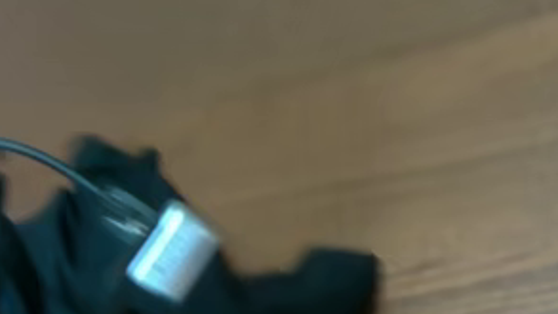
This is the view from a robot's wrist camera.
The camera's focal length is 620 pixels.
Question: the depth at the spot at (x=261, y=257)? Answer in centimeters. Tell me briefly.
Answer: From the lens, the spot at (x=261, y=257) is about 55.4 centimeters away.

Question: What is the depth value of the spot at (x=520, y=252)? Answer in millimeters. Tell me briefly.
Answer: The estimated depth of the spot at (x=520, y=252) from the camera is 400 millimeters.

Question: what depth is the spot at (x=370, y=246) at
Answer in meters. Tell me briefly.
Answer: Looking through the camera, the spot at (x=370, y=246) is about 0.486 meters away.

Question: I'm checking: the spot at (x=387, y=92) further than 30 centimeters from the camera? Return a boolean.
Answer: true

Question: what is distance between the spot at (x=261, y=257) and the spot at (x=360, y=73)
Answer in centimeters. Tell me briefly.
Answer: The straight-line distance between the spot at (x=261, y=257) and the spot at (x=360, y=73) is 22.1 centimeters.

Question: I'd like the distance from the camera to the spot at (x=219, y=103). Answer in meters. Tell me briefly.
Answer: Looking through the camera, the spot at (x=219, y=103) is about 0.772 meters away.

